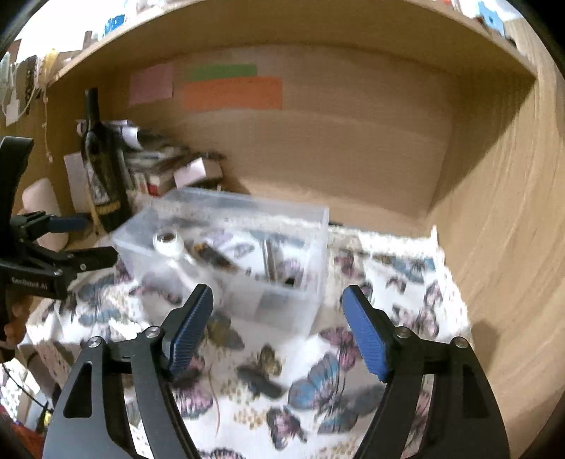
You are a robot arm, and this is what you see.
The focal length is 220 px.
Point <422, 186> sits 33.8 cm from the camera.
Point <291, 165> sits 39.1 cm from the camera.
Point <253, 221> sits 38.3 cm from the camera.
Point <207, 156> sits 37.1 cm from the camera.
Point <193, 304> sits 8.8 cm from the camera.
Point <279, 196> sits 43.2 cm from the camera.
